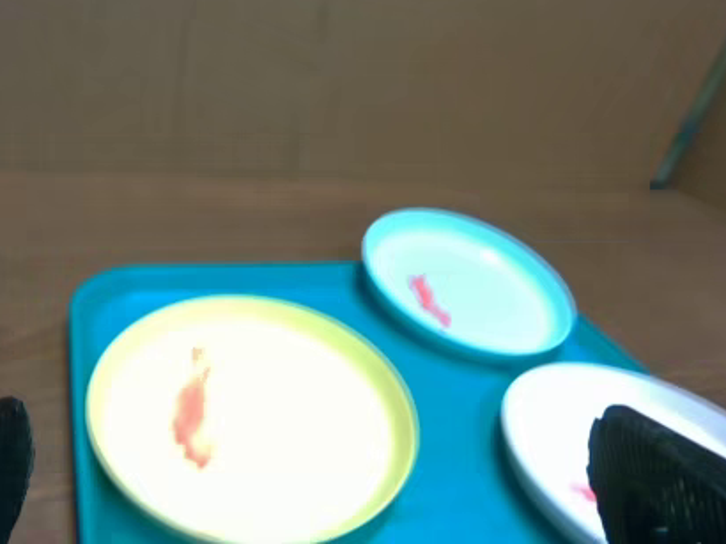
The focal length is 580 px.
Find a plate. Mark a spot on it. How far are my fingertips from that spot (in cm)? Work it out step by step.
Where the fingertips would meet: at (306, 430), depth ≈ 9.5 cm
Plate: at (252, 411), depth ≈ 34.2 cm
Forward = object depth - fingertip depth = 34.2 - 9.5 = 24.7 cm
Right of the fingertips ≈ -3.5 cm
Down from the fingertips ≈ 7.6 cm
Total distance = sqrt(forward^2 + right^2 + down^2) = sqrt(24.7^2 + (-3.5)^2 + 7.6^2) = 26.1 cm
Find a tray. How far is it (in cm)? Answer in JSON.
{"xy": [461, 502], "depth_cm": 31.6}
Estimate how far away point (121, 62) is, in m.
0.557
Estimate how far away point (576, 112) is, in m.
0.832
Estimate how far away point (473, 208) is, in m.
0.718
